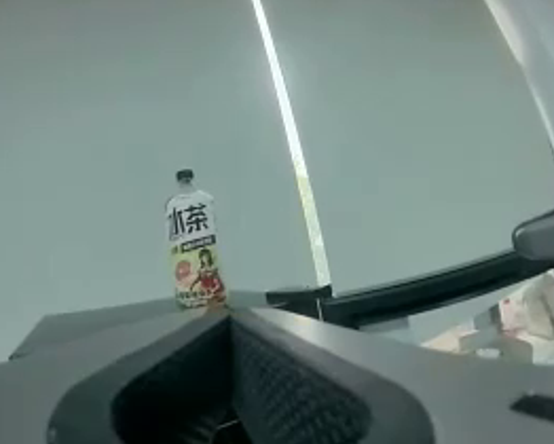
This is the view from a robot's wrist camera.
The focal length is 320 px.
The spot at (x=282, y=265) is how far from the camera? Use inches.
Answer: 48.5 inches
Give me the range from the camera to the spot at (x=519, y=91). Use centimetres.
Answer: 178.4 centimetres
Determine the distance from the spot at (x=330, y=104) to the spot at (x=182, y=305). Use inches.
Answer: 45.5 inches
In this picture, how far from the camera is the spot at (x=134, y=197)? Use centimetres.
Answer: 109.8 centimetres
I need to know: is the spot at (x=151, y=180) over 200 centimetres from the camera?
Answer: no
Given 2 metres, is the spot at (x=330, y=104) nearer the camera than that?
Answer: yes
